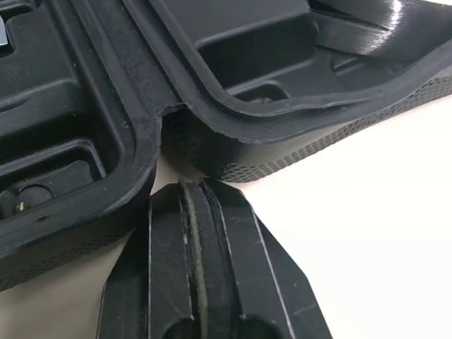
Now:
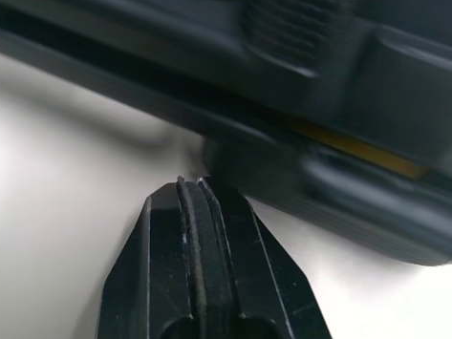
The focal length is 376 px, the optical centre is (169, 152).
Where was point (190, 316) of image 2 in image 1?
on the gripper
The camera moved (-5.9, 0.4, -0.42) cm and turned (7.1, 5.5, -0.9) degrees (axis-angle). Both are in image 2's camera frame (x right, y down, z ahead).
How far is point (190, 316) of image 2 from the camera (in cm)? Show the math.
Same point in image 1: it moves with the camera, so can't triangulate
Depth by eye ≈ 5.4 cm
